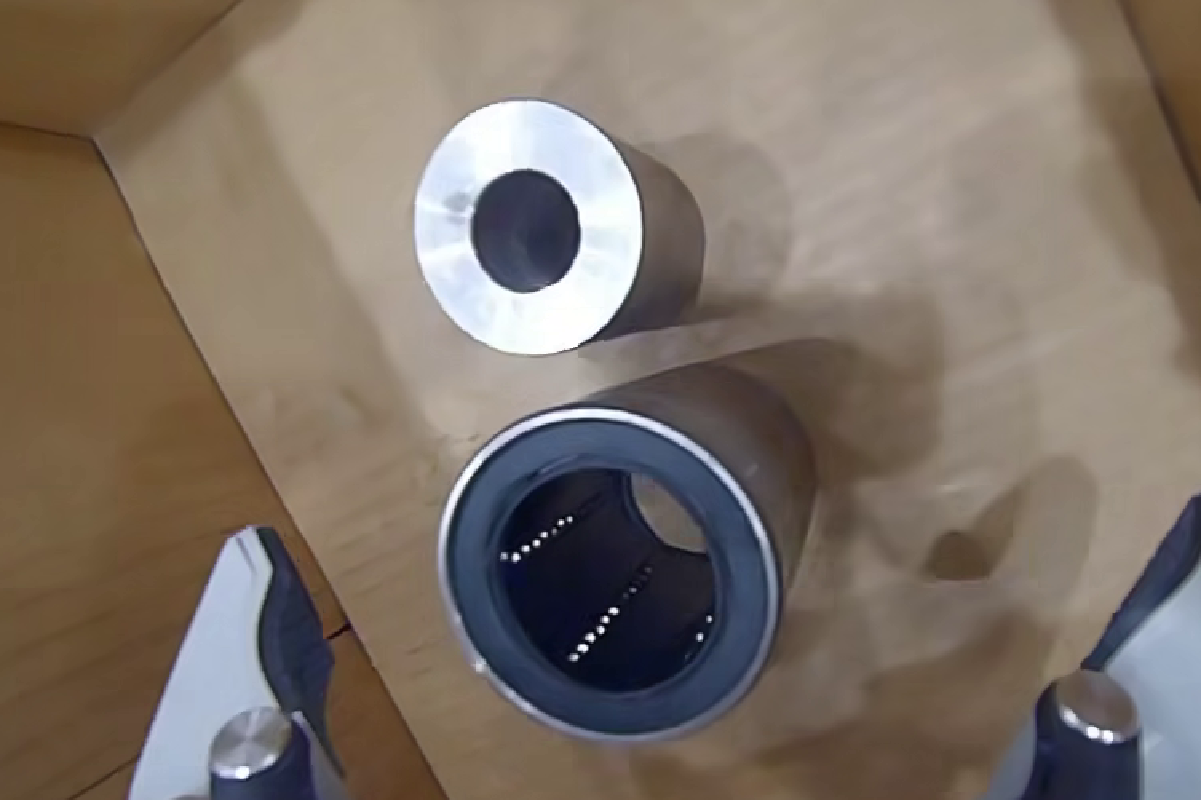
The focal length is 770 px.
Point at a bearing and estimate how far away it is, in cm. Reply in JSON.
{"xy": [609, 582], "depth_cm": 14.3}
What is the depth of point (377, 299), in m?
0.179
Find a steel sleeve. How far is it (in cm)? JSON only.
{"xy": [558, 229], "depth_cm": 12.3}
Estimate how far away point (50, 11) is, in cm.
14.4
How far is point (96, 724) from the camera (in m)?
0.138
